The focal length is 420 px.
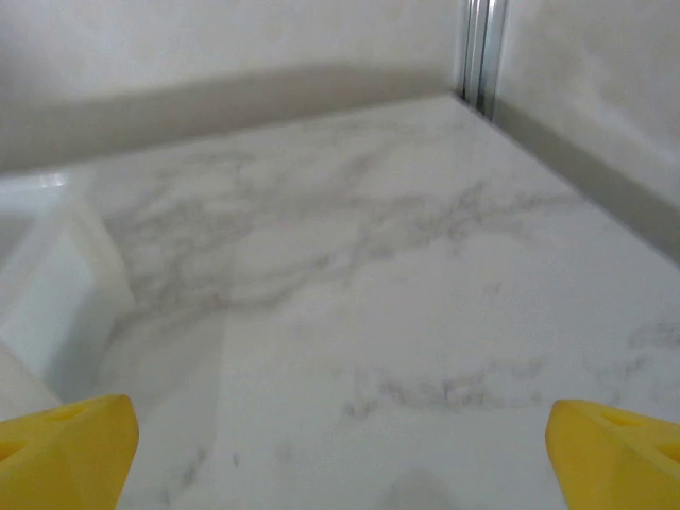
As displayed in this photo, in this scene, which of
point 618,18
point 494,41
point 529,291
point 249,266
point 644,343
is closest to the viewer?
point 644,343

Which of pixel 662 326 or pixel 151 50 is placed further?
pixel 151 50

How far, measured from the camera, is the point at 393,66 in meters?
0.46

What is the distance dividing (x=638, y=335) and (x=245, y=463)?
0.20m

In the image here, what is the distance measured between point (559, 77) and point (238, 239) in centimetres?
31.2

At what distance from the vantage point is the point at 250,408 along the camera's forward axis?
0.635 feet

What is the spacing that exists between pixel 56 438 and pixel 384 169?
31.3cm

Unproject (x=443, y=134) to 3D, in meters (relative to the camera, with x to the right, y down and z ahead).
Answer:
(0.098, -0.117, 0.394)

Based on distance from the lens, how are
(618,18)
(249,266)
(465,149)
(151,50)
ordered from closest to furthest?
(249,266) < (618,18) < (465,149) < (151,50)

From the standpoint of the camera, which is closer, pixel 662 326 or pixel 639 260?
pixel 662 326

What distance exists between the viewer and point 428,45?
0.46m

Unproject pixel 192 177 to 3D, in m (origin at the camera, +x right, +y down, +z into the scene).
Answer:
(-0.131, -0.072, 0.371)

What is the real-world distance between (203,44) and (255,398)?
35.6 centimetres

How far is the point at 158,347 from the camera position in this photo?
226 millimetres

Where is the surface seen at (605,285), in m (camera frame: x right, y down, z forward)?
(0.148, 0.015, 0.231)

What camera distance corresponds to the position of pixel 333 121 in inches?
17.31

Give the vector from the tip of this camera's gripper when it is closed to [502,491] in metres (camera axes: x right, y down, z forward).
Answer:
(0.061, 0.052, 0.064)

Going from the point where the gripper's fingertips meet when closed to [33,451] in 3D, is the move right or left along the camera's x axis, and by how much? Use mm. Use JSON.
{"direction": "left", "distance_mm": 50}

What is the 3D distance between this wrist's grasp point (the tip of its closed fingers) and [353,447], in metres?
0.09

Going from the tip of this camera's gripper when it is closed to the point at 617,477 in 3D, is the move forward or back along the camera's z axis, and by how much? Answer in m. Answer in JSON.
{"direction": "back", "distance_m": 0.022}

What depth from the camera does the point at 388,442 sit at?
0.576 ft

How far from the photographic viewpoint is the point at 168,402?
0.20m

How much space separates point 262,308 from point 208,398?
6.0cm

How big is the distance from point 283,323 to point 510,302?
0.412 ft

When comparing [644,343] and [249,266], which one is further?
[249,266]

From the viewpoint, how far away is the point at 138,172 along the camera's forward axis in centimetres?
39.0

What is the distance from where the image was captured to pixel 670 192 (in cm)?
29.2
